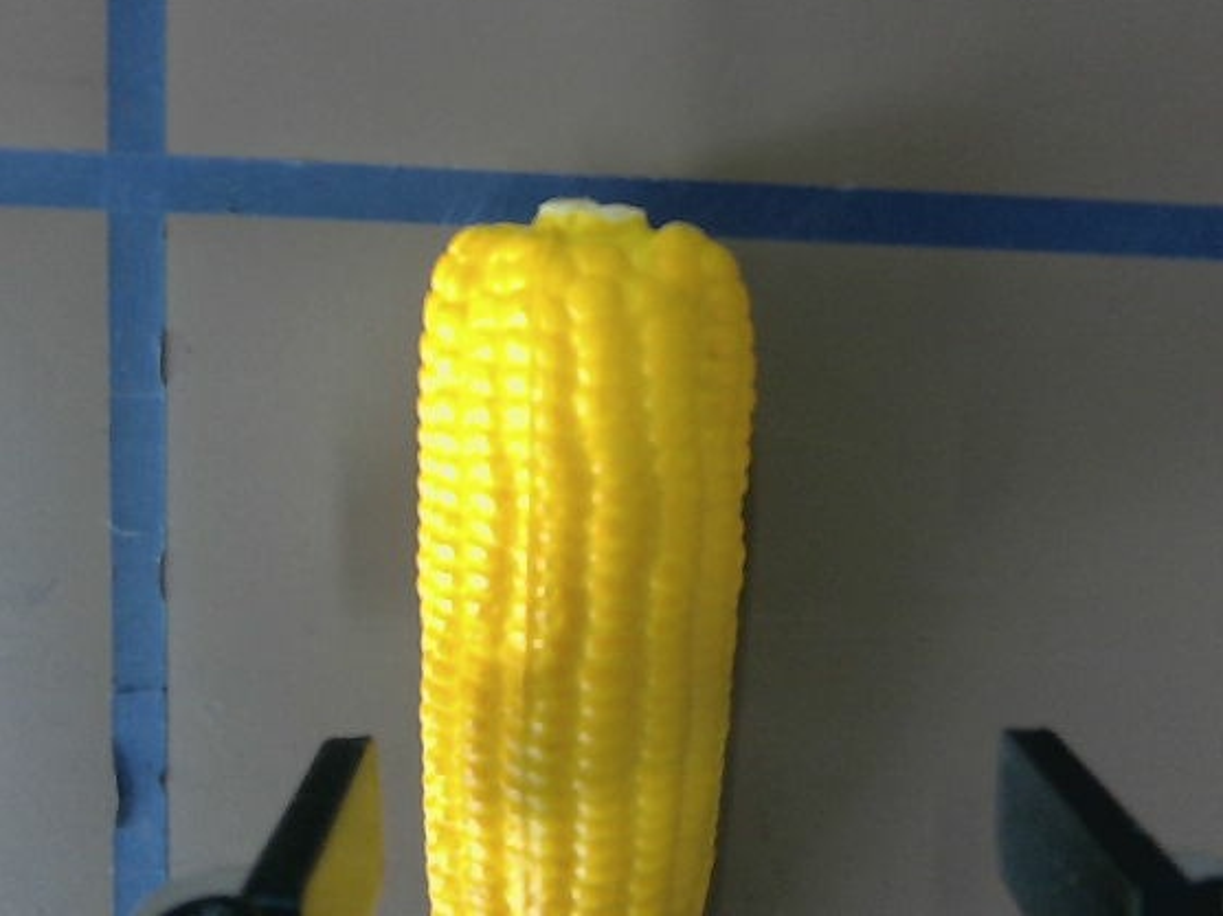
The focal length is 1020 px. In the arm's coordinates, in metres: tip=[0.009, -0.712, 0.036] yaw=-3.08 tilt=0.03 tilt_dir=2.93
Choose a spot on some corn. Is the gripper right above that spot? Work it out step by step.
Corn: at (587, 365)
Spot straight below the gripper: (679, 757)
Error right in the image ≈ -0.014 m
Error up in the image ≈ 0.064 m
Image right, in the arm's axes = (cos(yaw), sin(yaw)) = (cos(-3.08), sin(-3.08)) = (-0.998, -0.062)
Image up, in the arm's axes = (-sin(yaw), cos(yaw)) = (0.062, -0.998)
Move = error right × image right + error up × image up = -0.014 × (-0.998, -0.062) + 0.064 × (0.062, -0.998) = (0.018, -0.063) m
Goal = tip + move = (0.009, -0.712) + (0.018, -0.063) = (0.027, -0.775) m
Distance to move = √(0.018² + (-0.063)²) = 0.066 m
Lined up (within 0.02 m)? 0.066 ≥ 0.02, so no
